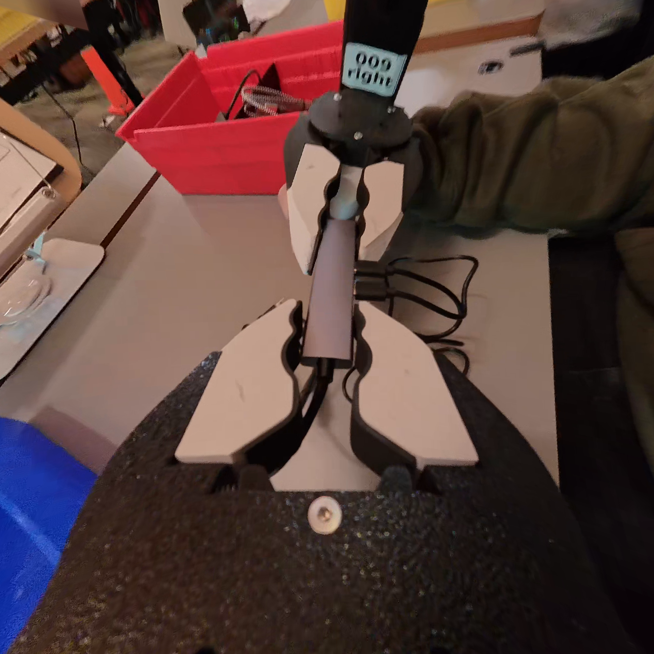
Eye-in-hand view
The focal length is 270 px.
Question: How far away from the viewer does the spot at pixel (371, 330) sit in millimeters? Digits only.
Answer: 105

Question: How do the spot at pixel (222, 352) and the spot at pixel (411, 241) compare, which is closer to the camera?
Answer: spot at pixel (222, 352)

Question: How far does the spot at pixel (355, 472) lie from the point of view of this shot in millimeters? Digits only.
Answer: 212

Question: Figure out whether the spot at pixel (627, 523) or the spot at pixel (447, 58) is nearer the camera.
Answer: spot at pixel (627, 523)

